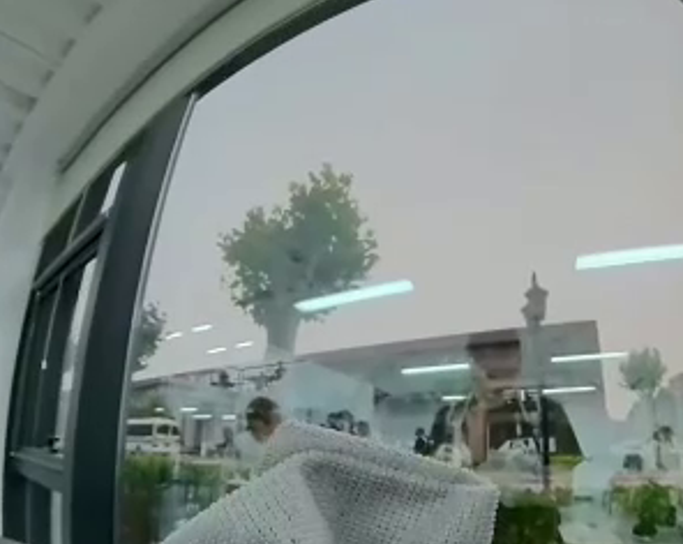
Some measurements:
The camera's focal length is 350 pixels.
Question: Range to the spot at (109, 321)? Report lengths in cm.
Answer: 84 centimetres

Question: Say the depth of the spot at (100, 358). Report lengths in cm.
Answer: 79 centimetres

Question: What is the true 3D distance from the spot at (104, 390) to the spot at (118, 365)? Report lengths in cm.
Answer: 8 centimetres

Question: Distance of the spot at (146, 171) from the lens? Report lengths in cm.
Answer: 110 centimetres

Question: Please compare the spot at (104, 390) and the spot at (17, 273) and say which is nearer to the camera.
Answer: the spot at (104, 390)

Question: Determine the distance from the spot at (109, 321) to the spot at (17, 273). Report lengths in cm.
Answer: 107 centimetres

